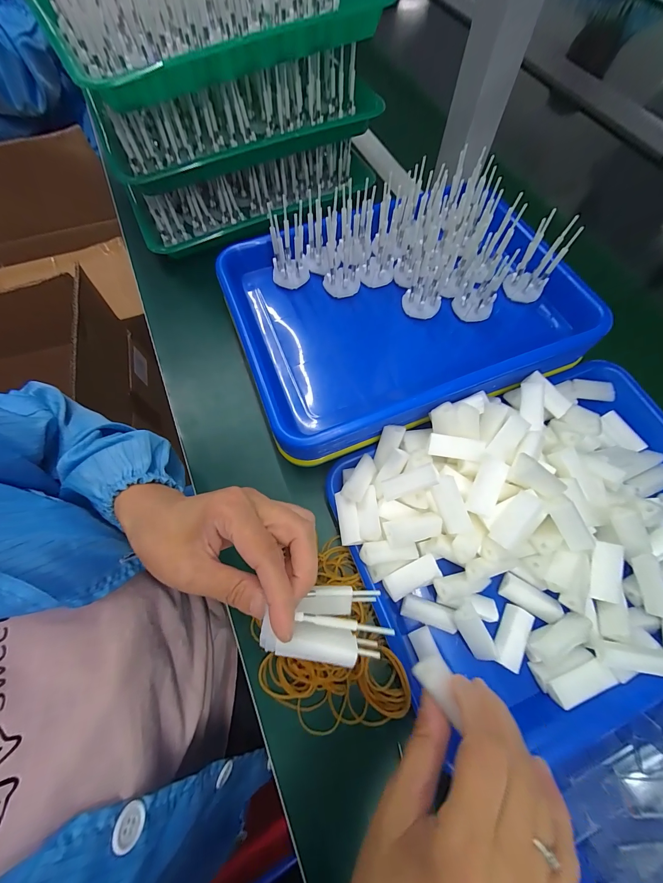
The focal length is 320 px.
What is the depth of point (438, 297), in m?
0.284
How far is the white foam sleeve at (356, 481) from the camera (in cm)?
27.7
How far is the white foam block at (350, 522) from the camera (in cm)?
27.3
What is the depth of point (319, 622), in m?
0.176
